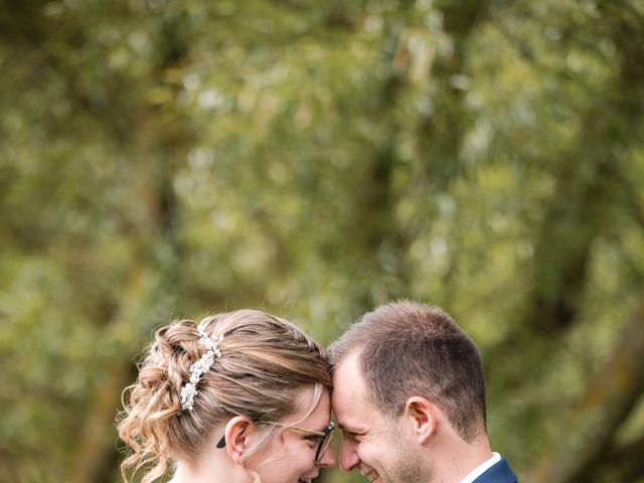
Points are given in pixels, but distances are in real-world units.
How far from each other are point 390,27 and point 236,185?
1.57 meters

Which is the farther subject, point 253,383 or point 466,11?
point 466,11

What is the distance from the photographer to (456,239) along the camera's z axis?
19.4ft

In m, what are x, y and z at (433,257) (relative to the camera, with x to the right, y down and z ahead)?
(0.59, 0.08, 5.43)

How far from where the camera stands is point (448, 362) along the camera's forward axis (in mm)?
3031

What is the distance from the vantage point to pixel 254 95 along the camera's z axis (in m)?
5.10

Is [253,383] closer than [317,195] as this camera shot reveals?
Yes

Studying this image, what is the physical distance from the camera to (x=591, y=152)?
5.84 meters

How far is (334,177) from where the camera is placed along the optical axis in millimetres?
6285

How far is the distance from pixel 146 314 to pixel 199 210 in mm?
987

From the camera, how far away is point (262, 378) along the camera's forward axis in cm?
310

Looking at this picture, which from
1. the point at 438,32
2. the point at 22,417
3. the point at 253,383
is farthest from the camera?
the point at 22,417

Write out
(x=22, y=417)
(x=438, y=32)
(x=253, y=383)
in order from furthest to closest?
(x=22, y=417), (x=438, y=32), (x=253, y=383)

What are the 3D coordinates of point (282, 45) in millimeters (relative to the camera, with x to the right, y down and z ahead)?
(-214, -1052, 5496)

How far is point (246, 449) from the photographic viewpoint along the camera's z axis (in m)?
3.11

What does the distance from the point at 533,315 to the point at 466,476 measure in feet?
15.3

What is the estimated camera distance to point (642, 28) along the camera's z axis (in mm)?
4902

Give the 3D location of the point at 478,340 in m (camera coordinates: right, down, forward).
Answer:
(1.02, 0.65, 6.68)

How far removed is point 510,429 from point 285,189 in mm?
2065

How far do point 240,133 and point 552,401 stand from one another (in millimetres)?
3381

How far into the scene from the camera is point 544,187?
7.11 meters

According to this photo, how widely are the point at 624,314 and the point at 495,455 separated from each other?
15.9 ft

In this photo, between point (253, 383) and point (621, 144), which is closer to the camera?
point (253, 383)
